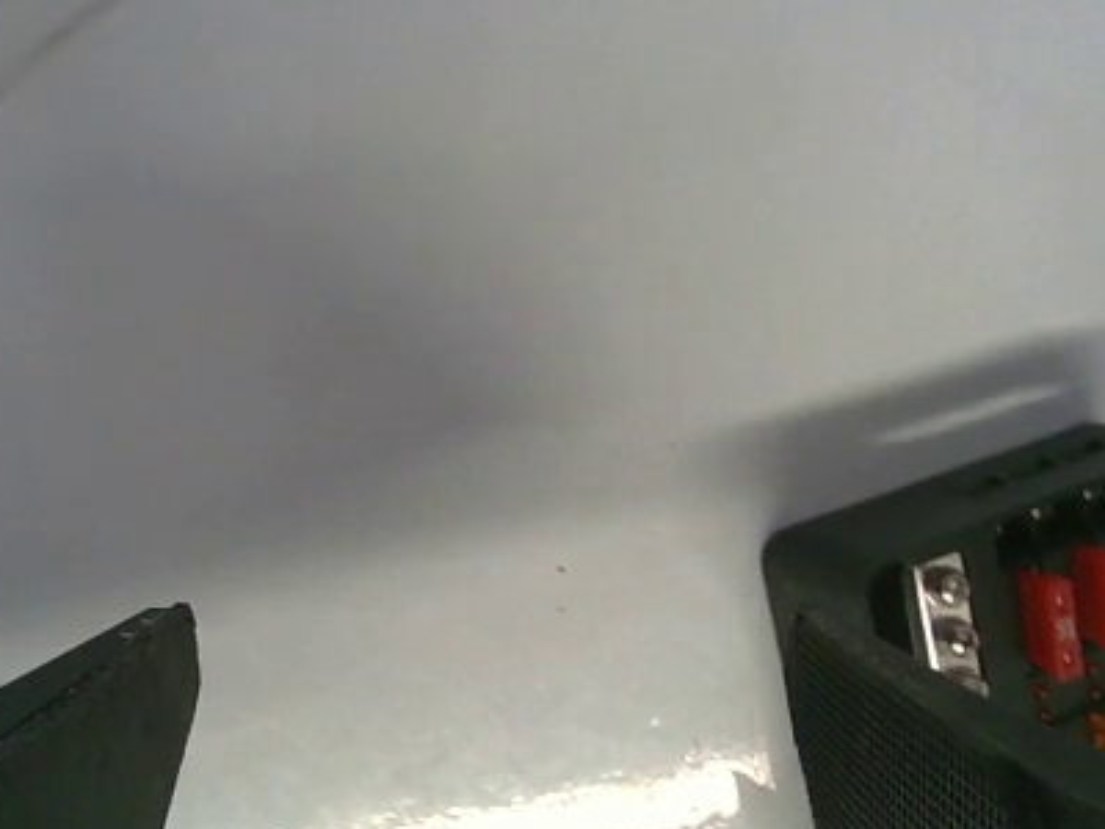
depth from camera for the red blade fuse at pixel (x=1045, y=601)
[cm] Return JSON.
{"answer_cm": 19.5}
